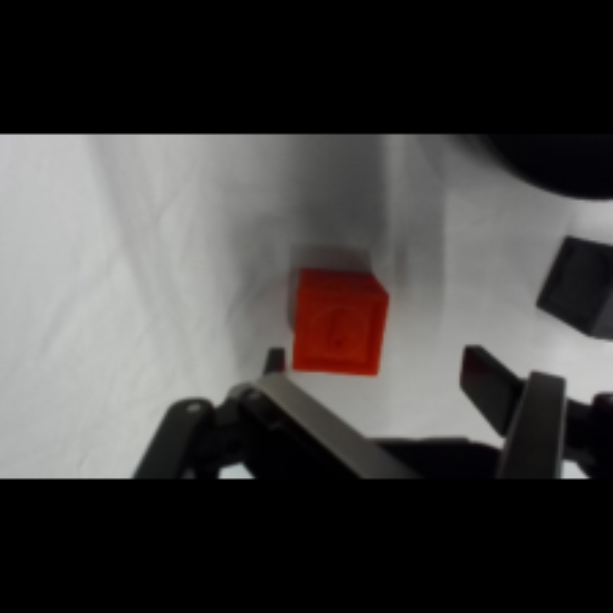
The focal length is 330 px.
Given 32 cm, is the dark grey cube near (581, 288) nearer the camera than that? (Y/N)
Y
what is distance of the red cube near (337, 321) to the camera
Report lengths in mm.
203 mm
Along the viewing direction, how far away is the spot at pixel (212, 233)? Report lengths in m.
0.233 m
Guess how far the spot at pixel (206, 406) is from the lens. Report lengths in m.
0.101 m
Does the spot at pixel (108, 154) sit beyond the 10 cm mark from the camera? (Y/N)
Y
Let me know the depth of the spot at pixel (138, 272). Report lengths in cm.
24.1 cm
